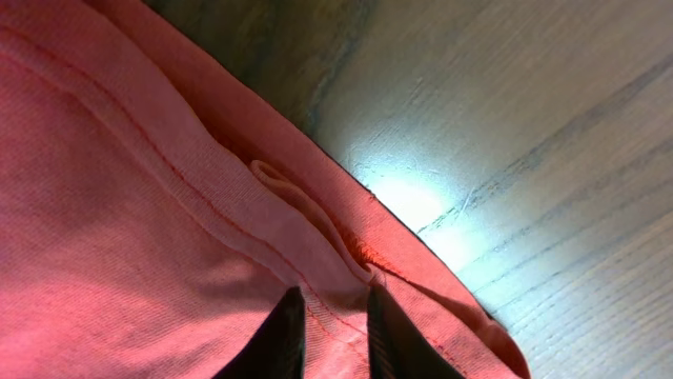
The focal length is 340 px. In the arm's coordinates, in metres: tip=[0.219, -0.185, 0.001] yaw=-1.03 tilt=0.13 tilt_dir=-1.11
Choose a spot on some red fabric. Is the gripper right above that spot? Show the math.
Red fabric: pixel (166, 227)
Going straight down, the gripper lands at: (330, 297)
Gap right in the image ≈ -0.043 m
Gap up in the image ≈ 0.024 m
Image right, in the arm's axes = (cos(yaw), sin(yaw)) = (cos(-1.03), sin(-1.03)) = (0.515, -0.857)
Image up, in the arm's axes = (-sin(yaw), cos(yaw)) = (0.857, 0.515)
Move = gap right × image right + gap up × image up = -0.043 × (0.515, -0.857) + 0.024 × (0.857, 0.515) = (-0.002, 0.049) m
New position = tip + move = (0.219, -0.185) + (-0.002, 0.049) = (0.217, -0.136) m
Distance to move = √((-0.002)² + 0.049²) = 0.049 m
Lined up (within 0.02 m)? 0.049 ≥ 0.02, so no
